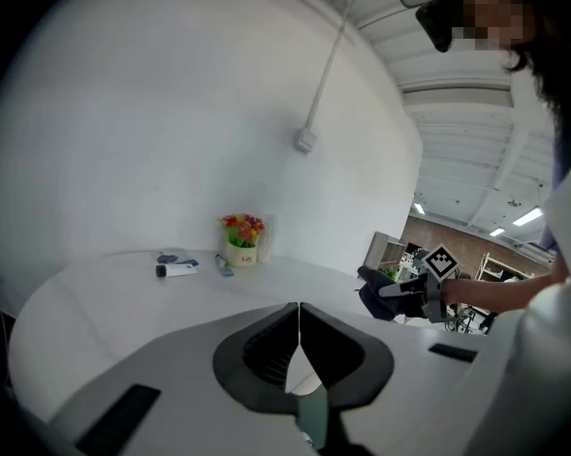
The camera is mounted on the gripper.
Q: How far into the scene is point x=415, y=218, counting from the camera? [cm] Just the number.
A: 400.7
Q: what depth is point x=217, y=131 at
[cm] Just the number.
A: 45.9
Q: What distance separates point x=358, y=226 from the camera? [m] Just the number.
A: 1.048
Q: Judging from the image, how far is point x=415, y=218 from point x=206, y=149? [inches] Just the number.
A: 234.5
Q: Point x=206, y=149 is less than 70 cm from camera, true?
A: Yes.
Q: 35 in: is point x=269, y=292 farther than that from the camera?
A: No.
